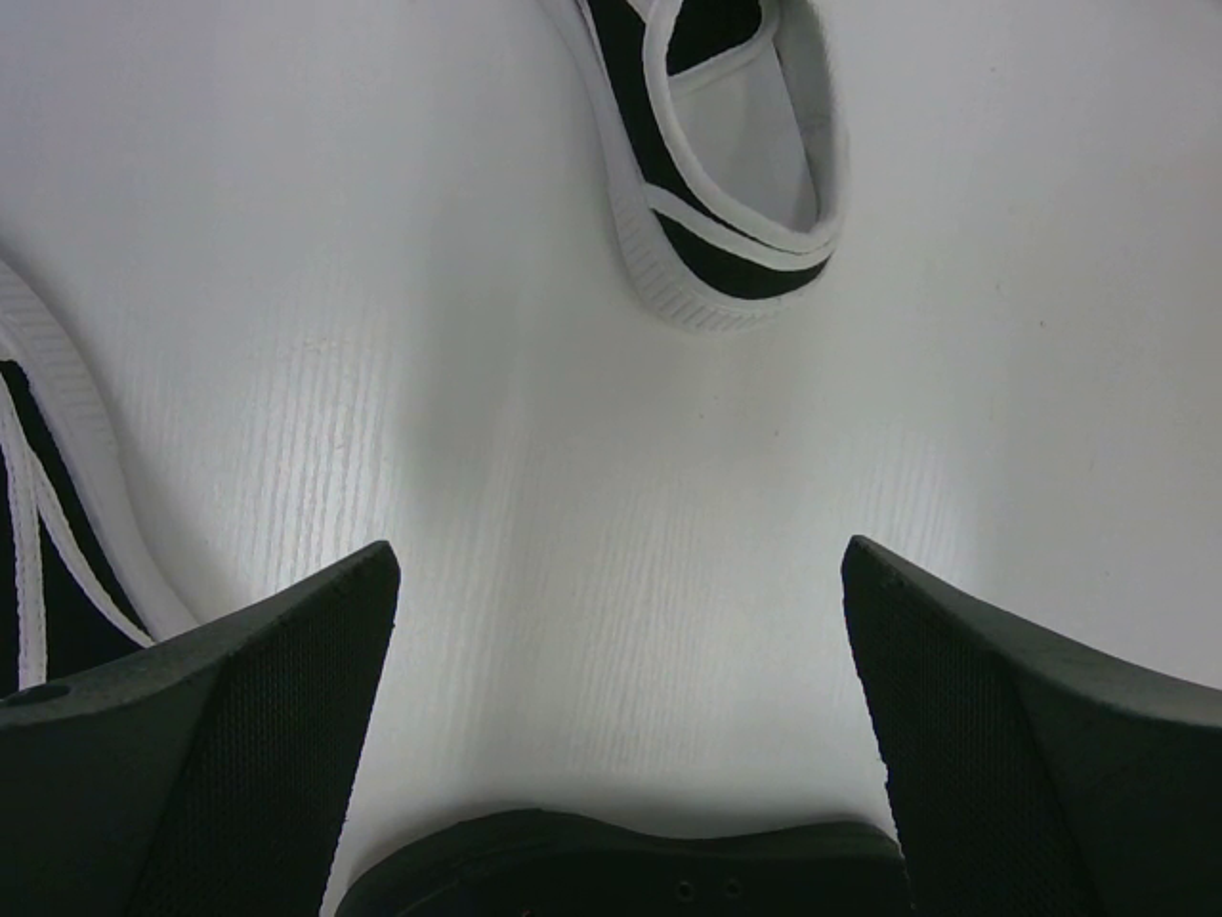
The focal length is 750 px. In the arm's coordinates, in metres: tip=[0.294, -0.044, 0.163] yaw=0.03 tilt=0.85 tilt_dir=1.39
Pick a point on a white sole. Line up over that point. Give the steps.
White sole: pixel (35, 342)
Where the gripper would land: (532, 489)
Gap right in the image: about -0.162 m
Gap up in the image: about 0.054 m
Image right, in the arm's axes = (cos(yaw), sin(yaw)) = (cos(0.03), sin(0.03)) = (1.000, 0.030)
Image up, in the arm's axes = (-sin(yaw), cos(yaw)) = (-0.030, 1.000)
Move = gap right * image right + gap up * image up = -0.162 * (1.000, 0.030) + 0.054 * (-0.030, 1.000) = (-0.164, 0.049) m
Goal = tip + move = (0.294, -0.044) + (-0.164, 0.049) = (0.130, 0.005) m
Distance to move = sqrt((-0.164)^2 + 0.049^2) = 0.171 m
Lined up already (within 0.02 m)? 0.171 >= 0.02, so no
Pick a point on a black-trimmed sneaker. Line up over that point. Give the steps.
Black-trimmed sneaker: pixel (718, 258)
Where the gripper would land: (532, 489)
Gap right in the image: about 0.053 m
Gap up in the image: about 0.078 m
Image right, in the arm's axes = (cos(yaw), sin(yaw)) = (cos(0.03), sin(0.03)) = (1.000, 0.030)
Image up, in the arm's axes = (-sin(yaw), cos(yaw)) = (-0.030, 1.000)
Move = gap right * image right + gap up * image up = 0.053 * (1.000, 0.030) + 0.078 * (-0.030, 1.000) = (0.051, 0.080) m
Goal = tip + move = (0.294, -0.044) + (0.051, 0.080) = (0.345, 0.036) m
Distance to move = sqrt(0.051^2 + 0.080^2) = 0.095 m
Lined up already (within 0.02 m)? 0.095 >= 0.02, so no
